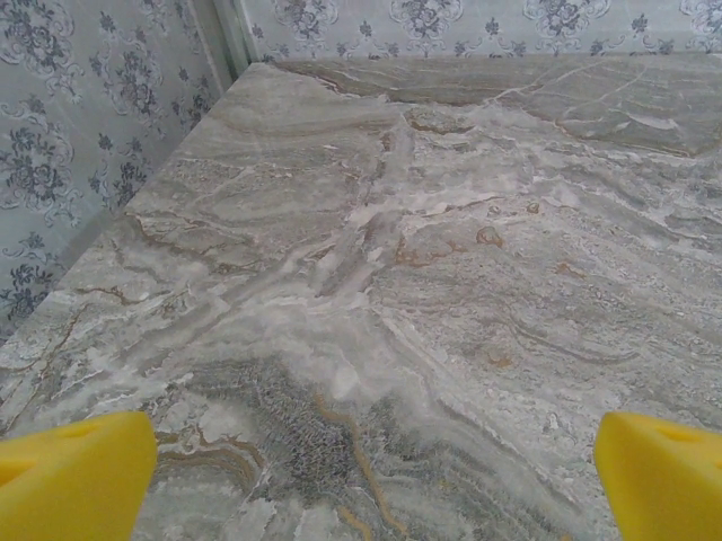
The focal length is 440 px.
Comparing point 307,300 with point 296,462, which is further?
point 307,300

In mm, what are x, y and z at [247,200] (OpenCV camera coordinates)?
(-76, -45, 282)

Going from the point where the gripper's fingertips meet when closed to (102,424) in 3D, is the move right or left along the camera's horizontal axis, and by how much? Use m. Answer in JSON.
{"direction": "left", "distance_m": 0.051}

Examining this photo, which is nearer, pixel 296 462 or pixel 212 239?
pixel 296 462

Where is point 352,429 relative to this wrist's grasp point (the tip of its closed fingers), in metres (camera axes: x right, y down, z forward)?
(-0.007, 0.027, 0.080)

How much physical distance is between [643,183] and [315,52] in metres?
0.33

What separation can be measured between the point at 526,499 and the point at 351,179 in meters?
0.20

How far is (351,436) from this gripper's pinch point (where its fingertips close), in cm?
8.4

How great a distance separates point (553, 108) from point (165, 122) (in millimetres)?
323

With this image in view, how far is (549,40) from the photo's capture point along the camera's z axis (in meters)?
0.38

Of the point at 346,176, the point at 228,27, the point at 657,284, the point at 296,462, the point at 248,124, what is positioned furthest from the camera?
the point at 228,27

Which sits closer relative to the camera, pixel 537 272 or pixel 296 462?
pixel 296 462

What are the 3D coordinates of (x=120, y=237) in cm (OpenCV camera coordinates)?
(-15.3, -2.1, 27.2)

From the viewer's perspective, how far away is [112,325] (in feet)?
0.74

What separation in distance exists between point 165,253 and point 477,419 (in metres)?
0.20

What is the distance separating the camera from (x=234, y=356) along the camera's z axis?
0.668ft

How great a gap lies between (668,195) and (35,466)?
286mm

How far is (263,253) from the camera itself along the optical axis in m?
0.25

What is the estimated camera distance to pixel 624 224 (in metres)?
0.23

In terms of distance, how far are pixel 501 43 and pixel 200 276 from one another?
1.090 feet

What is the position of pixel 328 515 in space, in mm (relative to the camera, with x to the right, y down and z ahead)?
(-13, 85, 154)

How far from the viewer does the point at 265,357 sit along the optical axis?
0.20 metres

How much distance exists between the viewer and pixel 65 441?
76mm

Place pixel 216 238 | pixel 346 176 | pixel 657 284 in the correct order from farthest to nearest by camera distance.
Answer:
1. pixel 346 176
2. pixel 216 238
3. pixel 657 284

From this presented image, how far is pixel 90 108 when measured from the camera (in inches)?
12.61

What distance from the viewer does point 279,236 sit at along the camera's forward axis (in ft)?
0.84

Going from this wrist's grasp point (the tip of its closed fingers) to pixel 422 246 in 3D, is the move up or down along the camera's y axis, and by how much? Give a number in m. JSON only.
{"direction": "up", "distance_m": 0.048}
